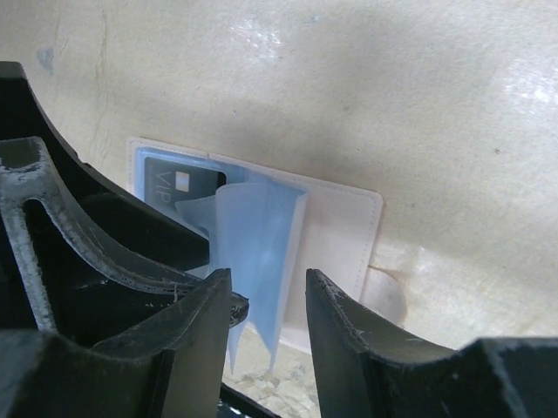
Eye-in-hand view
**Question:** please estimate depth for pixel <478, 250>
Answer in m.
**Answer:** around 0.176m

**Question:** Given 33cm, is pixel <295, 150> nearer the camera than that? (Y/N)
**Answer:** Y

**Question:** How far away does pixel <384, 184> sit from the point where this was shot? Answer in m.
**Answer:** around 0.185m

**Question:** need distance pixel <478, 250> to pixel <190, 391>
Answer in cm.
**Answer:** around 15.0cm

